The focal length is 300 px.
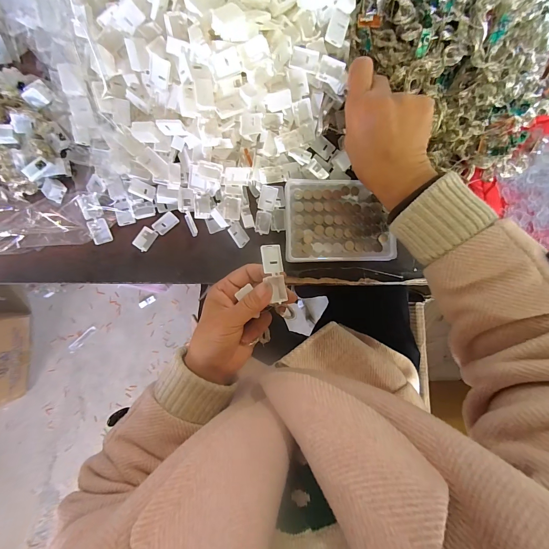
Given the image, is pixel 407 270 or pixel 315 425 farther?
pixel 407 270

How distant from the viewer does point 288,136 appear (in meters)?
0.333

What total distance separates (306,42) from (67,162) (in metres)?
0.286

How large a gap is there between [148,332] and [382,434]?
0.989 meters

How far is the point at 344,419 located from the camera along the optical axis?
0.698 feet

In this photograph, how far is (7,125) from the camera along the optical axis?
31.0 centimetres

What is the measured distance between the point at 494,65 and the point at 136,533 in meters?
0.502

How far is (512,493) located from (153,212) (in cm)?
38.7

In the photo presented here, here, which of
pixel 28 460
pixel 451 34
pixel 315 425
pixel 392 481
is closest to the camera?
pixel 392 481

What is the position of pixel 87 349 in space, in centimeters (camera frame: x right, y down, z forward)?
(-63.6, 25.4, 101.7)

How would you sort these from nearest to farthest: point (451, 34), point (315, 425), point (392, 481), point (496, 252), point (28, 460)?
point (392, 481), point (315, 425), point (496, 252), point (451, 34), point (28, 460)

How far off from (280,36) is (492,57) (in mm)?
215

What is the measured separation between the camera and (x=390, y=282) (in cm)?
38.5

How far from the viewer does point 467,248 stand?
0.258m

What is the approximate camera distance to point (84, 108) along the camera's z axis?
0.305 m

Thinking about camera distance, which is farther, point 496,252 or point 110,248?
point 110,248

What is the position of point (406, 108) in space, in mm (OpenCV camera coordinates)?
(114, -143, 259)

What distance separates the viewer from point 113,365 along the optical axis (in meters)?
1.032

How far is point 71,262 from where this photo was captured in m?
0.345

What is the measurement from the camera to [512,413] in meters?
0.224

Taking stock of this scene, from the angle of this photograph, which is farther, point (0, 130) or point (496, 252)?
point (0, 130)

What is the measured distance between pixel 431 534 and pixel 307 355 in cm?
26.5

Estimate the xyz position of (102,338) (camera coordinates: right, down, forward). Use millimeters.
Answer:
(-588, 219, 1027)
